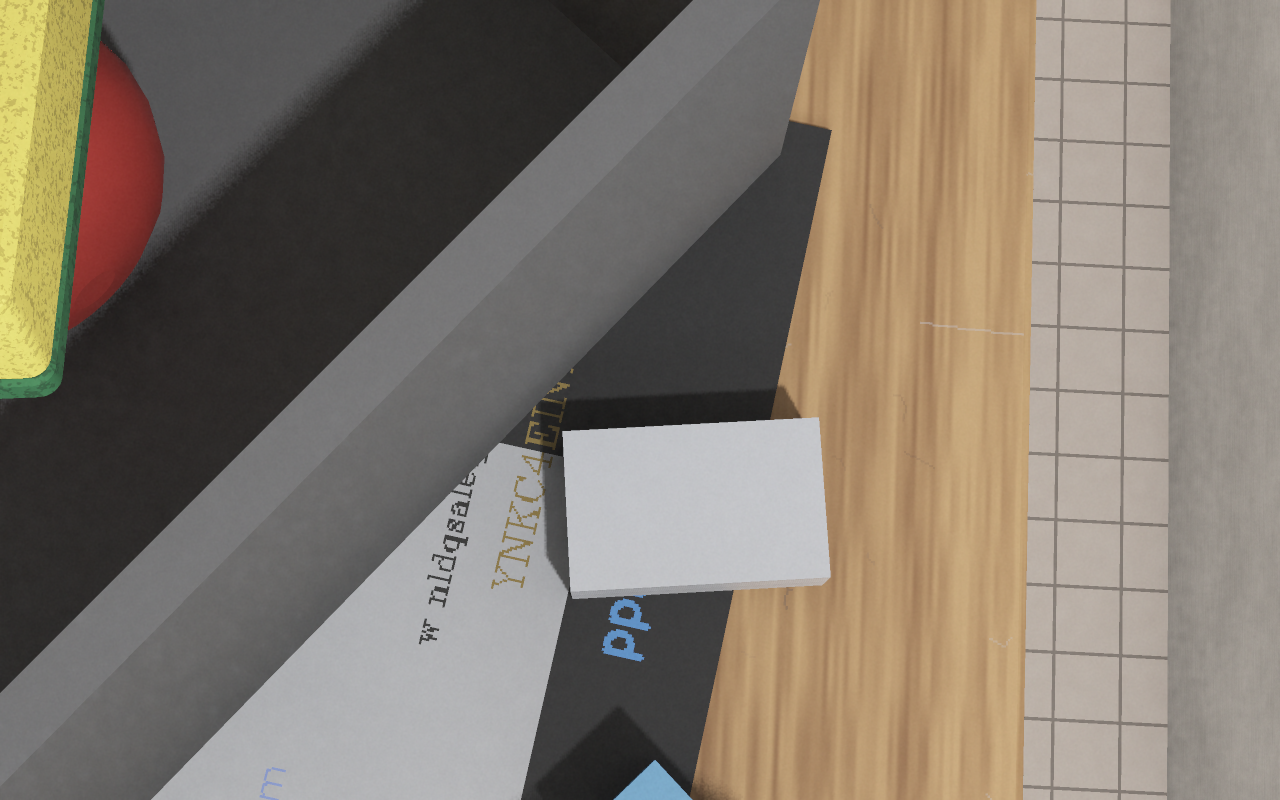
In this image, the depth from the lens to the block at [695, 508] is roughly 0.43 m.
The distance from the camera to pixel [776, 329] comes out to 0.46 m.
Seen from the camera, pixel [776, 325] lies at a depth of 0.46 m.
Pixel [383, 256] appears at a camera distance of 0.46 m.
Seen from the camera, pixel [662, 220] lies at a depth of 0.41 m.
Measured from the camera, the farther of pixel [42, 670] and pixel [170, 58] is pixel [170, 58].
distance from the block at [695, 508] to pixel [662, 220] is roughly 0.06 m
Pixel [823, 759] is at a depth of 0.44 m.
